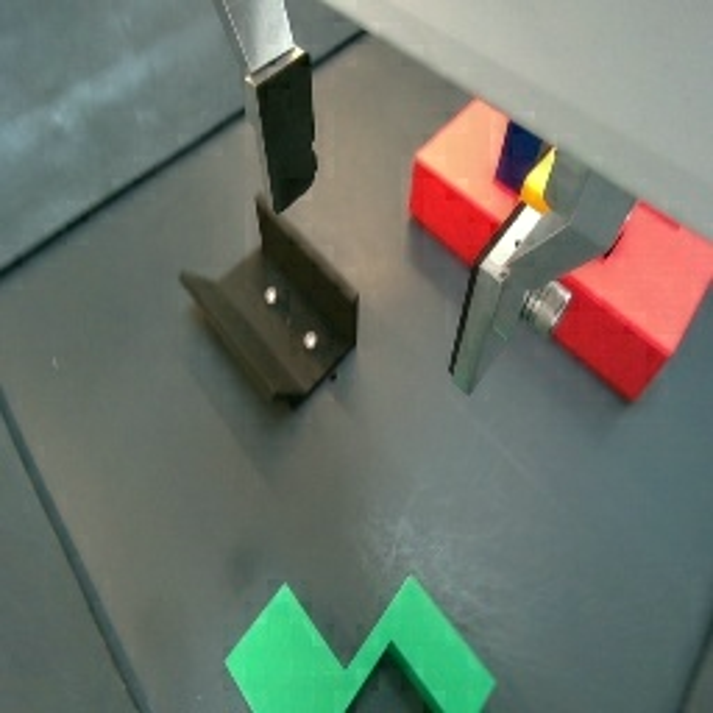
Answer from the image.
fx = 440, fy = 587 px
1. Are the camera and the spot at pixel <318, 104> less than 0.3 m apart? (yes/no)
No.
2. Give me the depth of the fixture at pixel <282, 307>. Reply in plain English.
The image puts the fixture at pixel <282, 307> at a depth of 0.370 m.
3. Does the camera see the spot at pixel <185, 396> at a greater distance than the spot at pixel <405, 591>? (yes/no)
Yes.
4. How much farther into the scene does the spot at pixel <110, 360> lie than the spot at pixel <633, 616>? Reply in plain English.
The spot at pixel <110, 360> is farther from the camera than the spot at pixel <633, 616> by 0.081 m.
5. Length of the straight line joining the board at pixel <647, 293> and the spot at pixel <123, 466>? Reply in plain English.
The distance from the board at pixel <647, 293> to the spot at pixel <123, 466> is 0.396 m.
6. depth of the board at pixel <647, 293>
Reply in plain English.
From the lens, the board at pixel <647, 293> is about 0.317 m away.
7. Compute the depth of the spot at pixel <316, 594> in camera coordinates. Reply in plain English.
The spot at pixel <316, 594> lies at roughly 0.278 m from the camera.
8. How far does the camera sit from the spot at pixel <123, 466>? Reply in plain English.
The depth at the spot at pixel <123, 466> is 0.315 m.
